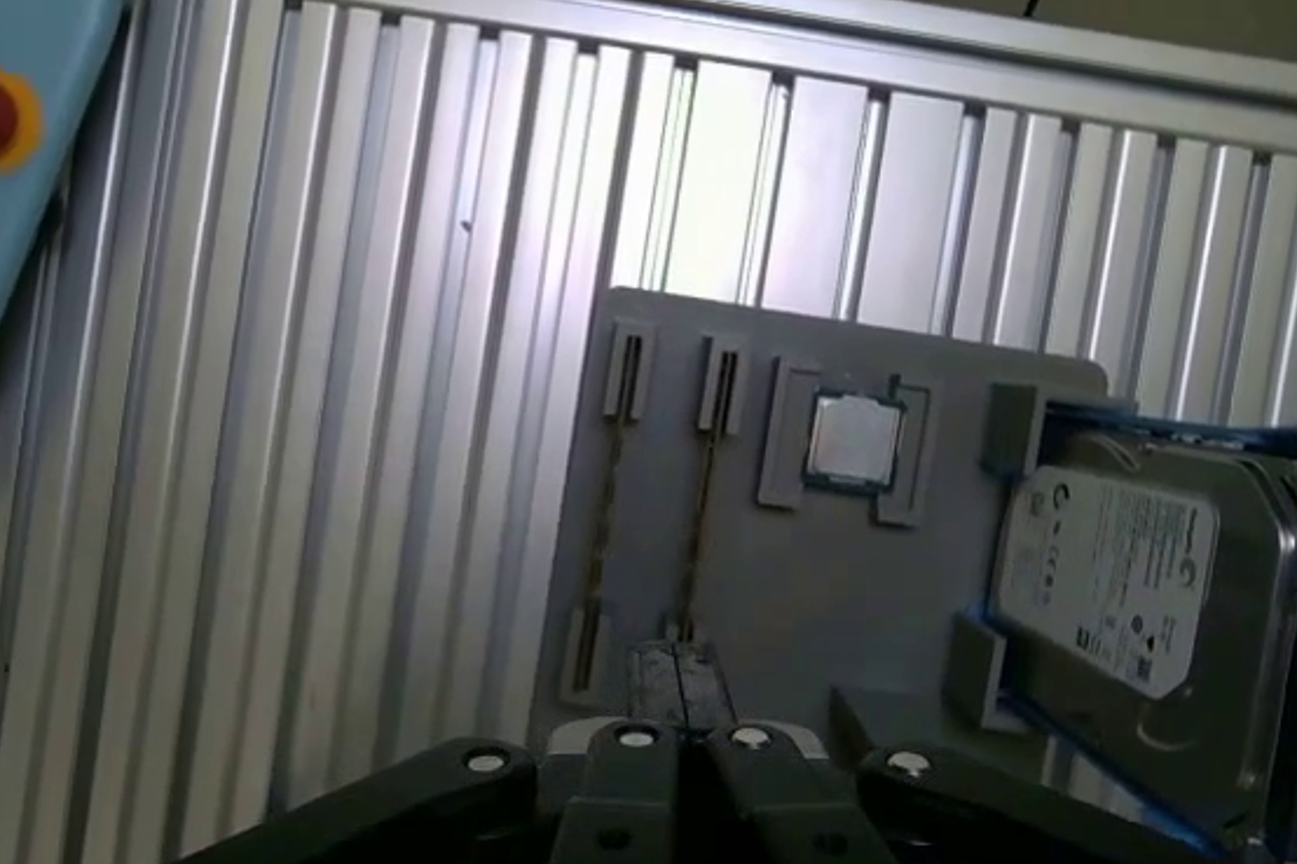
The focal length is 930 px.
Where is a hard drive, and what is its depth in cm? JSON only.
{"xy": [1174, 647], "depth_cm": 25.5}
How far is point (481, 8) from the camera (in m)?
0.37
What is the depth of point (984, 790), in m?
0.10
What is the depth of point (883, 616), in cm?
36.7
